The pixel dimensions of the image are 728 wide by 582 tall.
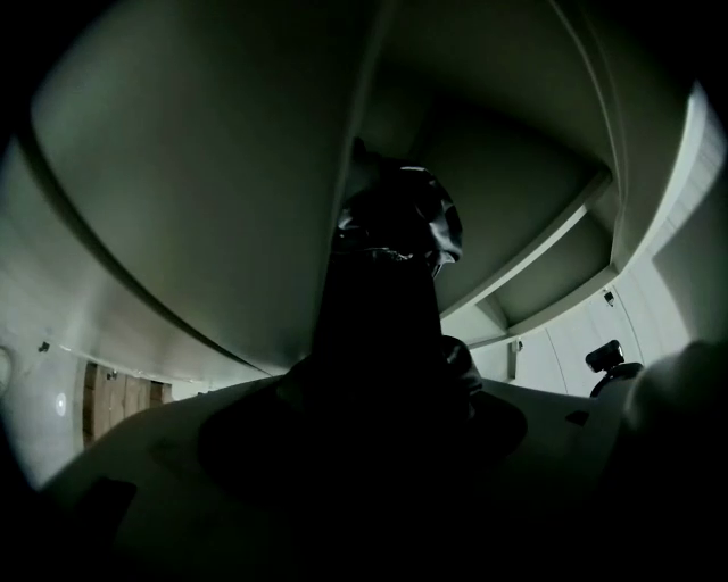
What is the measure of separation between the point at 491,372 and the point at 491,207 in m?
0.294

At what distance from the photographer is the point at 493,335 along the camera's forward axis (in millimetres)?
288

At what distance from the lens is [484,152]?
0.160 metres

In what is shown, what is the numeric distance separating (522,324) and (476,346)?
14.5 cm

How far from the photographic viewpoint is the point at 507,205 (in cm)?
14.1

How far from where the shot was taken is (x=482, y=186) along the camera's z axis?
0.168 metres

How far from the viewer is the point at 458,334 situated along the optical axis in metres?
0.261

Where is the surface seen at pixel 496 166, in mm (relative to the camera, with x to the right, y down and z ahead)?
(154, -146, 147)

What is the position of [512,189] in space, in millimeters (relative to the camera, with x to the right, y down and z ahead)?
(157, -108, 134)

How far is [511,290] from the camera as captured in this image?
313 mm

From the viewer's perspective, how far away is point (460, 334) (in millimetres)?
262

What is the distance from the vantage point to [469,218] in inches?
7.60

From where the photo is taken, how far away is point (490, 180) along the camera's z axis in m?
0.157

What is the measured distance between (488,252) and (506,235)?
2.8cm

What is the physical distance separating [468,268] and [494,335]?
0.197m

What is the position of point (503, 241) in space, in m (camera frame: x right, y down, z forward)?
(0.146, -0.052, 0.150)
